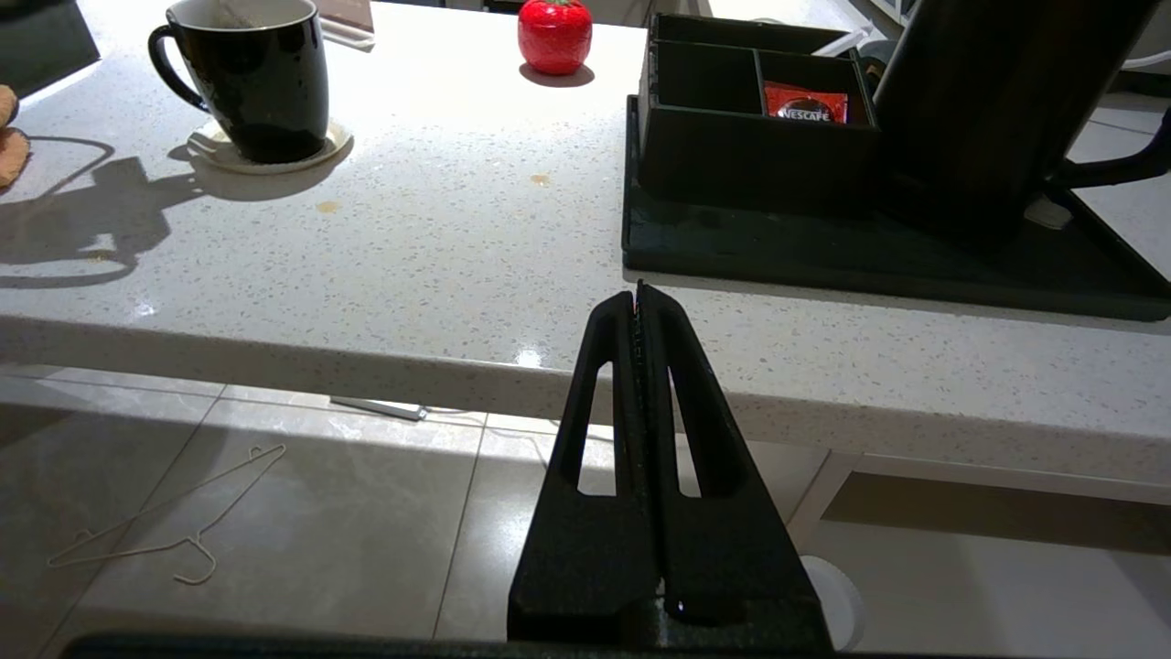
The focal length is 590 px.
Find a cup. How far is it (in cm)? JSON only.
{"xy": [250, 42], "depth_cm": 36.6}
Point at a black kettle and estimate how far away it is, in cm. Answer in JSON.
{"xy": [1002, 70], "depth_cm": 35.9}
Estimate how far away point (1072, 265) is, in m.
0.390
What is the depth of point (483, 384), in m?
0.305
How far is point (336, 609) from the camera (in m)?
1.035
